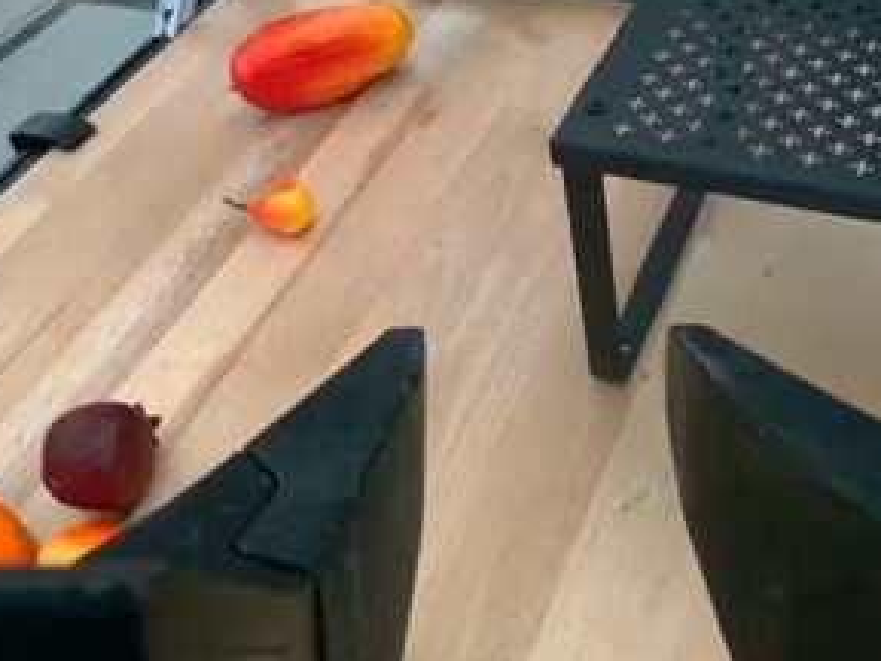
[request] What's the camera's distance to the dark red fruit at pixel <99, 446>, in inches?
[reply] 16.8 in
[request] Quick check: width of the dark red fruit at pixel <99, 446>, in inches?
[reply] 1.8 in
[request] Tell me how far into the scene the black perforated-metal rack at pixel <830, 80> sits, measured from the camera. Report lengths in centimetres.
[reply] 37.9 cm
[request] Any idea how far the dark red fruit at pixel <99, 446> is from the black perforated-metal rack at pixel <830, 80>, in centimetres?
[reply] 33.8 cm
